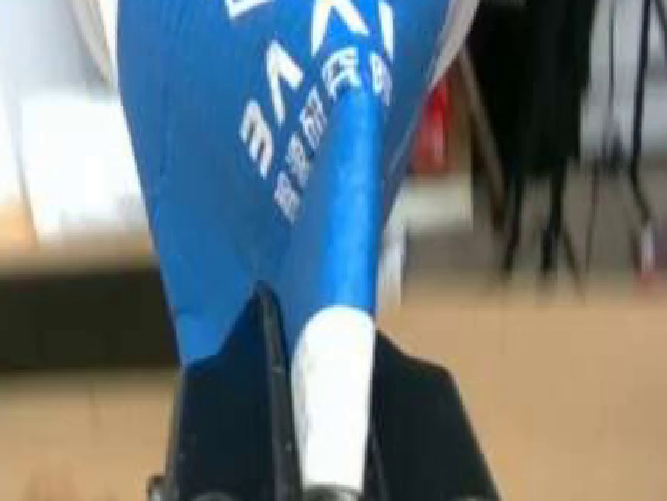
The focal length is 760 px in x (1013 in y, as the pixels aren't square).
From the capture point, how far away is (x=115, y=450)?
1.213 ft

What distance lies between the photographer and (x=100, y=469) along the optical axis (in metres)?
0.359

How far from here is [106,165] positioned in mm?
435

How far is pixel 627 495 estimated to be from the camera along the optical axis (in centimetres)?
32.6

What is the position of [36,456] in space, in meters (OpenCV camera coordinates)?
(-0.153, 0.079, 0.367)

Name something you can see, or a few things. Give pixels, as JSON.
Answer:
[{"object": "blue paper cup", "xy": [282, 38]}]

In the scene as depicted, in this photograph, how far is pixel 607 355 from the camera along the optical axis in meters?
0.393

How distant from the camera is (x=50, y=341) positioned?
41.7 cm

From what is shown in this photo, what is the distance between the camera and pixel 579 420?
0.361 m

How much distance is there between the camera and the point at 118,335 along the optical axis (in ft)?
1.376
